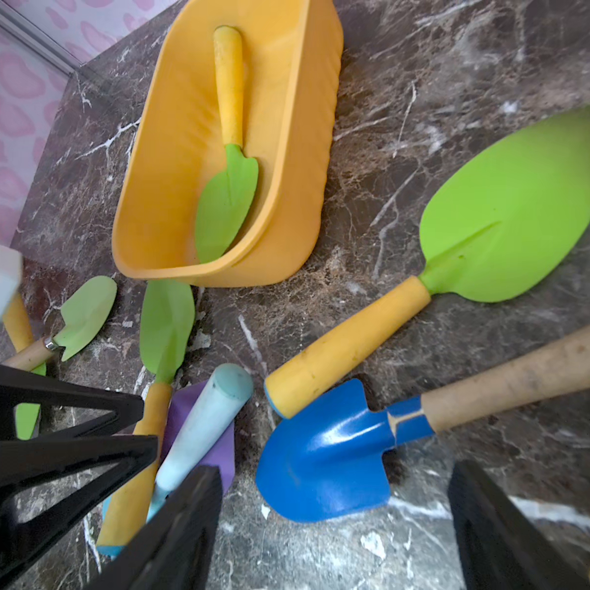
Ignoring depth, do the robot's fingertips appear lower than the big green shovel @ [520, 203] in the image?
Yes.
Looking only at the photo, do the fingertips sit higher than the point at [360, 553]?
Yes.
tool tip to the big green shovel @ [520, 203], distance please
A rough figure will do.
Around 0.15m.
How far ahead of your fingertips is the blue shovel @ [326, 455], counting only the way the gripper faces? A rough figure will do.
Around 0.07m.
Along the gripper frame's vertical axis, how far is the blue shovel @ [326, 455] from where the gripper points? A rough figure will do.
Down by 0.07m.
